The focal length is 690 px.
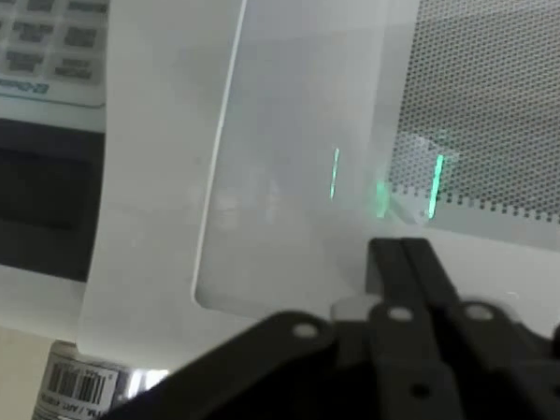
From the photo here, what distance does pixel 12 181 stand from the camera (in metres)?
0.211

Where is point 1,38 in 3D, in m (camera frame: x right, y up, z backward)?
(-0.091, 0.056, -0.220)

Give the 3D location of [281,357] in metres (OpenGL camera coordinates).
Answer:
(0.000, -0.023, -0.109)

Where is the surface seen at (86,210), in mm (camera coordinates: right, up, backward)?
(-58, 0, -205)

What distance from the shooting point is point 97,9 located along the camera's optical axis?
0.706 ft

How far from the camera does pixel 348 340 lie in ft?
0.404

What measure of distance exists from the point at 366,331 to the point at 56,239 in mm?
119

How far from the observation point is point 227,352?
0.107m

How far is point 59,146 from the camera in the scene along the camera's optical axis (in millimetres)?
210

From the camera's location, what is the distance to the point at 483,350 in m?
0.107

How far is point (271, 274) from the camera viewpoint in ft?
0.574

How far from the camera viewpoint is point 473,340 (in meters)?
0.109

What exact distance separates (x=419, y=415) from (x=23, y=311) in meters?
0.149

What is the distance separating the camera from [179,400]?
0.097m
